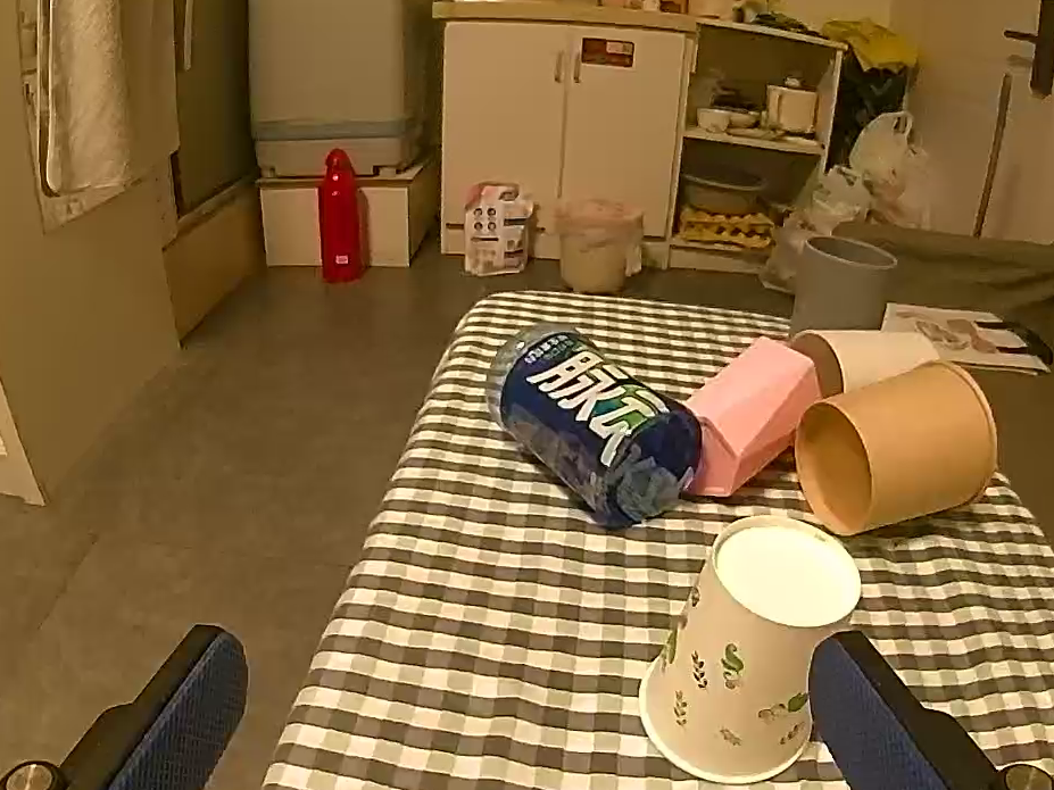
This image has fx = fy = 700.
1. How wide does the hand have to open to take the pink box at [750, 410]? Answer in cm. Reply in plain English.
5.6 cm
2. Can you see whether the brown cup at [907, 446] or the paper cup at [724, 698] is farther from the camera? Reply in plain English.
The brown cup is farther.
3. How wide is the blue can at [617, 441] where the fingers would close on it? Answer in cm. Reply in plain English.
About 6.2 cm, judging by the image.
